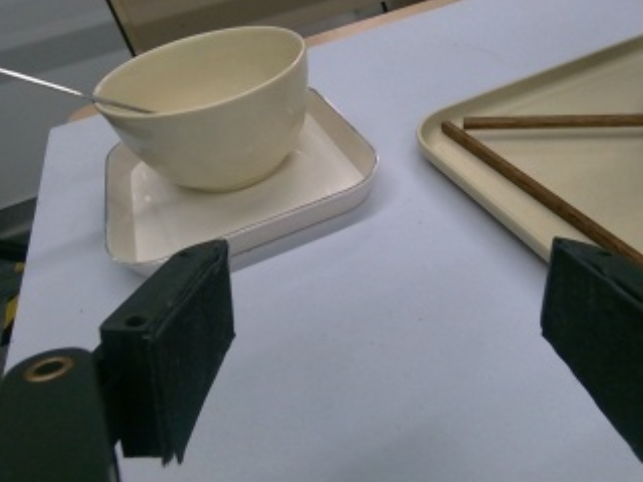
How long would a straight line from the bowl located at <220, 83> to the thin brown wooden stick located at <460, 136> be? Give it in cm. roughly 16.4 cm
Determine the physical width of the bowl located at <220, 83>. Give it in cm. roughly 10.0 cm
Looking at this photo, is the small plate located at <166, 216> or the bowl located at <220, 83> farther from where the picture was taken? the bowl
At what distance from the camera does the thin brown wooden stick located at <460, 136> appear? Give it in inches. roughly 10.2 in
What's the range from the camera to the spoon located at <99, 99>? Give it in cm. roughly 22.8 cm
